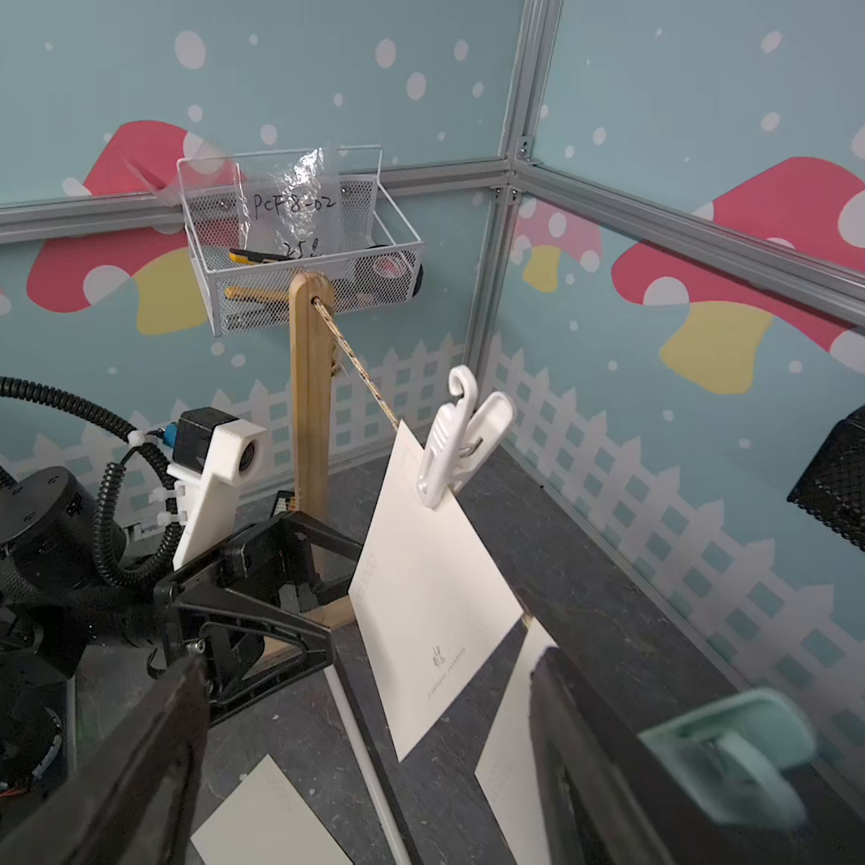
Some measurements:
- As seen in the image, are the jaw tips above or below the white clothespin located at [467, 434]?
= below
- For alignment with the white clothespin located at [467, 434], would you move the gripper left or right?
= right
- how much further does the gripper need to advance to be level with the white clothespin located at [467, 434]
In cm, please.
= 10.4
